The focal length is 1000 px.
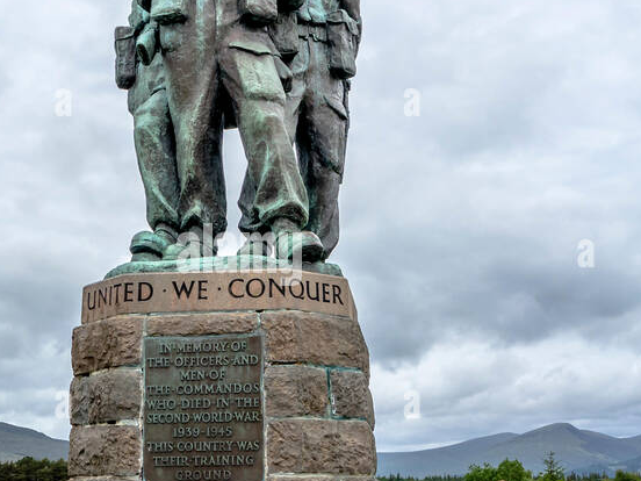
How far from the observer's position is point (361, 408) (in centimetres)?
671

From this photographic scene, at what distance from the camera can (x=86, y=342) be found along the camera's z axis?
6.74m

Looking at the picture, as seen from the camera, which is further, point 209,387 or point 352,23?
point 352,23

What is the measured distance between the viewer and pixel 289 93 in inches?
311

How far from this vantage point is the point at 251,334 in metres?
6.42

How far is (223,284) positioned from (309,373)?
0.82m

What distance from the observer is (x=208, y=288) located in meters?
6.58

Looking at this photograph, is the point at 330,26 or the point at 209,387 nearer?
the point at 209,387

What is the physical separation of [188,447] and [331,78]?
382cm

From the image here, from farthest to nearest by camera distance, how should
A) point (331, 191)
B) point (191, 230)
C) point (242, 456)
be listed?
point (331, 191) > point (191, 230) > point (242, 456)

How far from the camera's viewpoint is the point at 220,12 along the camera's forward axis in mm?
7234

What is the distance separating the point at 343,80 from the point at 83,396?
380cm

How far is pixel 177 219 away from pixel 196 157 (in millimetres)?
486

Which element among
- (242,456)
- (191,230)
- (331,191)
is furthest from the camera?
(331,191)

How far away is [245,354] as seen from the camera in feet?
20.9

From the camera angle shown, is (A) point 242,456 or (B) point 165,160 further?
(B) point 165,160

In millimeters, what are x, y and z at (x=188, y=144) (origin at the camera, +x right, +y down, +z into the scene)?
(-972, -700, 7327)

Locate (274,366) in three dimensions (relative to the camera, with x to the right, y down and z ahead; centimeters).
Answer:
(-30, 81, 636)

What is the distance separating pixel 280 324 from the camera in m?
6.43

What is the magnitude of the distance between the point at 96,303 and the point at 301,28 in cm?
307

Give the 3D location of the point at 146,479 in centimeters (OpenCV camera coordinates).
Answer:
(-111, 152, 622)

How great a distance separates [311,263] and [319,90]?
2.06 metres

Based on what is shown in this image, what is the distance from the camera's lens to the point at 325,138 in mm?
8690
